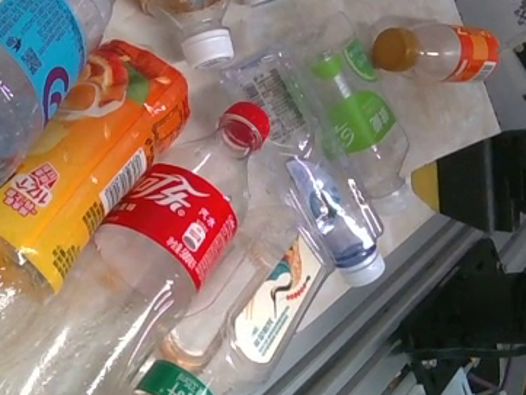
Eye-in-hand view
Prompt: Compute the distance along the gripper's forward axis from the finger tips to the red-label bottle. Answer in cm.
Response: 16.4 cm.

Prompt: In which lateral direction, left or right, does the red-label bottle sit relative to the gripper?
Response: Left.

